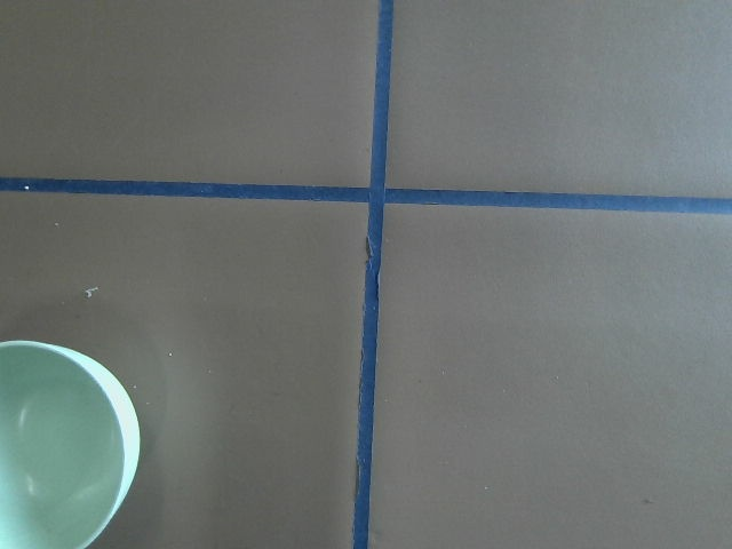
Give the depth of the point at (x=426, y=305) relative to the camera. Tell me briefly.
The depth is 35.4 centimetres.
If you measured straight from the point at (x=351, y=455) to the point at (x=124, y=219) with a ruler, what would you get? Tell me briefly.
Around 22.8 centimetres, point to point.
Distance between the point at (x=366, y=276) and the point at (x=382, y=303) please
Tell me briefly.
Estimated: 2.1 centimetres.
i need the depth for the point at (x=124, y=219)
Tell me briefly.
The camera is 37.1 centimetres from the point at (x=124, y=219).
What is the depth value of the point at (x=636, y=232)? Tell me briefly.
The depth is 34.6 centimetres.
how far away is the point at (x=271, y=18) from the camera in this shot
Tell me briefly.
I'd estimate 36.8 centimetres.
